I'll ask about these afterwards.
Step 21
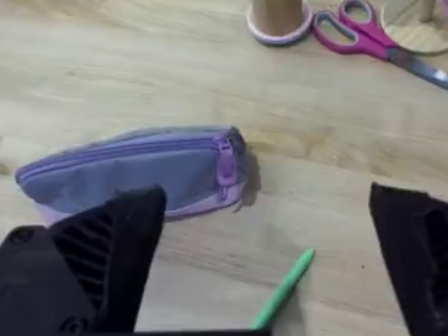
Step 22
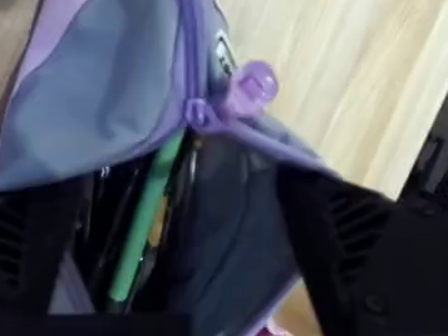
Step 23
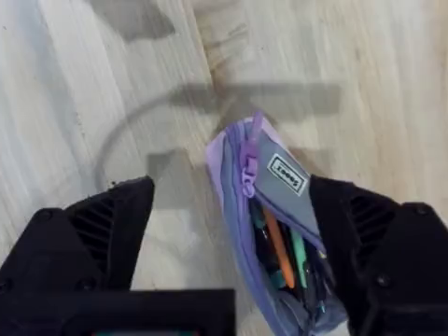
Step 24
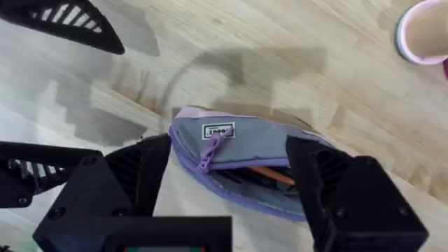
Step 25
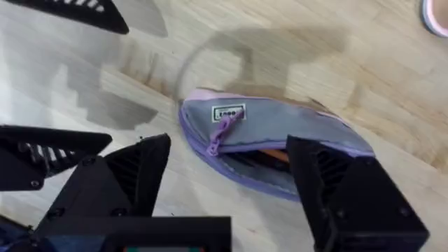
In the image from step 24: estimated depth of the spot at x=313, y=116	35 cm
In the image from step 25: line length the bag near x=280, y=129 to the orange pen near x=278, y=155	4 cm
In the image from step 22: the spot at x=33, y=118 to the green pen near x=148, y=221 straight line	7 cm
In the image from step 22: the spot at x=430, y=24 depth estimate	43 cm
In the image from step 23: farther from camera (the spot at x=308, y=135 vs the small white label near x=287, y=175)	the spot at x=308, y=135
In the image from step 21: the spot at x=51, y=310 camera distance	12 cm
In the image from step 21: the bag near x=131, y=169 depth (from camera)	40 cm
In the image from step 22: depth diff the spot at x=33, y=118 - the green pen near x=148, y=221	-3 cm
